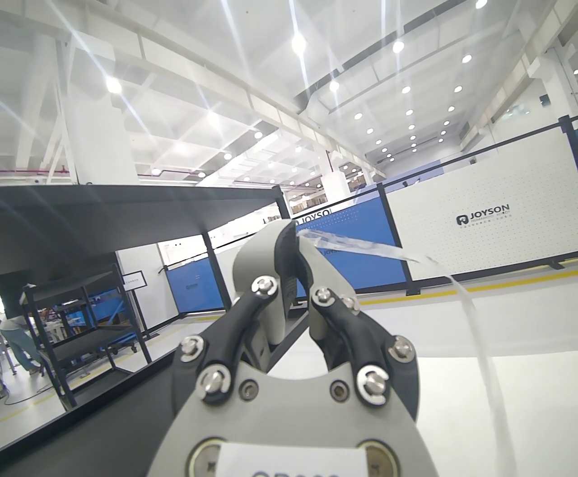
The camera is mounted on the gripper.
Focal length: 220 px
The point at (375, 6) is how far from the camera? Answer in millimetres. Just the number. 2674
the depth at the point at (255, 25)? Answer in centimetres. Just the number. 258.3
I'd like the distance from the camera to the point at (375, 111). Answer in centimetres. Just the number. 503.4
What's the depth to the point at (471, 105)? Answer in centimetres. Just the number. 492.2
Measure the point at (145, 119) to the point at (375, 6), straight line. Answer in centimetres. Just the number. 372.4
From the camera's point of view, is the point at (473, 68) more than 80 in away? yes
